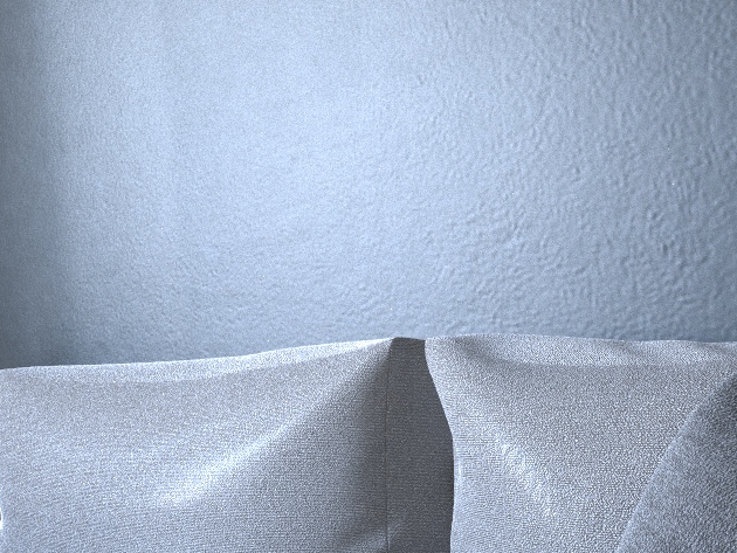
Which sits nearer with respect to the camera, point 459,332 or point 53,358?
point 459,332

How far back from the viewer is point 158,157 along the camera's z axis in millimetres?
1860

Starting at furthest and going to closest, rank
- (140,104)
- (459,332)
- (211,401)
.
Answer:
(140,104) → (459,332) → (211,401)

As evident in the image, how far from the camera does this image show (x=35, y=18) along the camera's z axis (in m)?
2.10

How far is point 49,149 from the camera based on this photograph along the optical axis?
6.83 ft

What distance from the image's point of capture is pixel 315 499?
115cm

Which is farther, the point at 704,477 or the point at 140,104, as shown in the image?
the point at 140,104

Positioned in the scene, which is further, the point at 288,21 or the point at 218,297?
the point at 218,297

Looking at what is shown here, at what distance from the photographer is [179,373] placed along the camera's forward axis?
1.43 m

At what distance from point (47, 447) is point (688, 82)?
98 centimetres

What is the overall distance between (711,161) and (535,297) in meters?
0.28

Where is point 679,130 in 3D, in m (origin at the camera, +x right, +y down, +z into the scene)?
(0.36, -0.17, 1.24)

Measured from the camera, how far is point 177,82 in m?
1.82

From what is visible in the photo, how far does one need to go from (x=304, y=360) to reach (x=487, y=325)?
0.99 ft

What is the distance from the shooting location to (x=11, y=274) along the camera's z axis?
2193 mm

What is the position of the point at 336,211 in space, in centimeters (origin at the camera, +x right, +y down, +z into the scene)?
(-5, -10, 159)

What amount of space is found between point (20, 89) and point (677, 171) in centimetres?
144

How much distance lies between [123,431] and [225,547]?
26 cm

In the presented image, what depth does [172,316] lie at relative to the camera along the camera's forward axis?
6.08 feet

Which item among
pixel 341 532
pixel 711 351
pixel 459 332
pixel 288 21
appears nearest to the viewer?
pixel 711 351

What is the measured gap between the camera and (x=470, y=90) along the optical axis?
4.68 ft

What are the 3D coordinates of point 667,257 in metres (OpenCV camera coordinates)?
(0.36, -0.02, 1.26)

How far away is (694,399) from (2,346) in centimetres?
172
